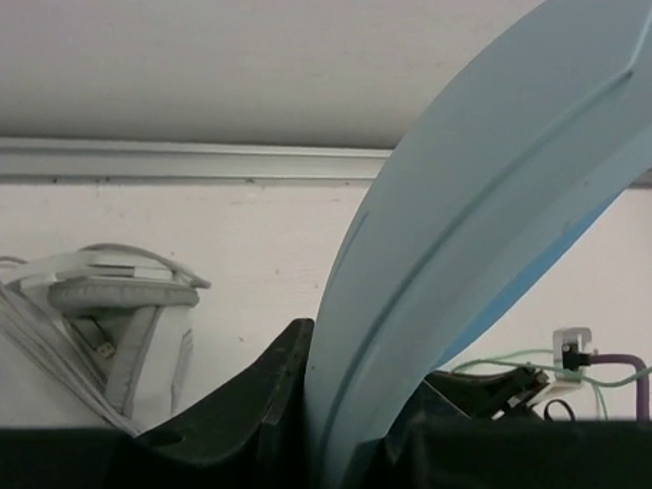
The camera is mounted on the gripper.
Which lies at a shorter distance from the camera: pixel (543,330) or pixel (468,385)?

pixel (468,385)

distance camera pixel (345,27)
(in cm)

51.9

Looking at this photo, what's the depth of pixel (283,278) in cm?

59.0

